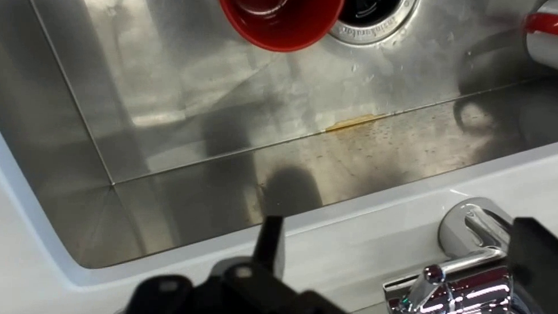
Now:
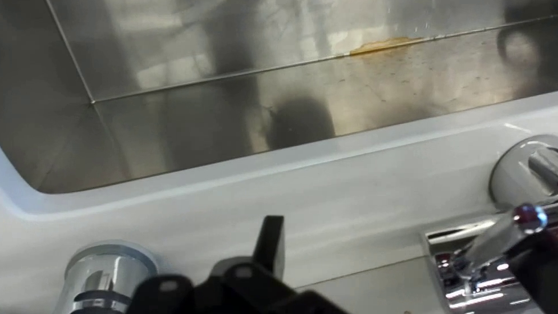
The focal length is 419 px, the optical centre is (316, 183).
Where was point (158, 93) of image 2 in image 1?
[167, 173]
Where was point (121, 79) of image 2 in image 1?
[136, 163]
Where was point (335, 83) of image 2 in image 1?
[314, 158]
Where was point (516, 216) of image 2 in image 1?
[428, 272]
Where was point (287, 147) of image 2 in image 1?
hidden
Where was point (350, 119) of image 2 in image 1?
[325, 192]
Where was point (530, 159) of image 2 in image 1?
[466, 218]
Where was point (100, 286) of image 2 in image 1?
out of view
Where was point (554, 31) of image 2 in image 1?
[492, 104]
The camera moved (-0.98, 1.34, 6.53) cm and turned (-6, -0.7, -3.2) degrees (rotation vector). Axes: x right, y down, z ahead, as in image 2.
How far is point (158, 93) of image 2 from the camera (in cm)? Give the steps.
Match in image 1: (167, 173)
Lens distortion: small
Without the rotation = (167, 173) rotated by (6, 0.7, 3.2) degrees = (173, 121)
Shift in y = 121 − 93 = 28 px
Pixels from centre = 121 − 183 = -62 px
Depth = (focal length × move down − pixels from centre × move ahead) / shift = (419 × 1.34 − (-62) × 6.53) / 28 = (561.46 − (-404.86)) / 28 = 966.32 / 28 = 34.5 cm
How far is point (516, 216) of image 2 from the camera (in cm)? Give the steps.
Match in image 1: (428, 272)
Lens distortion: small
Without the rotation = (428, 272) rotated by (6, 0.7, 3.2) degrees = (428, 233)
Shift in x = 428 − 516 = -88 px
Pixels from centre = 428 − 316 = 112 px
Depth = (focal length × move right − pixels from centre × move ahead) / shift = (419 × (-0.98) − 112 × 6.53) / (-88) = (-410.62 − 731.36) / (-88) = -1141.98 / (-88) = 13.0 cm
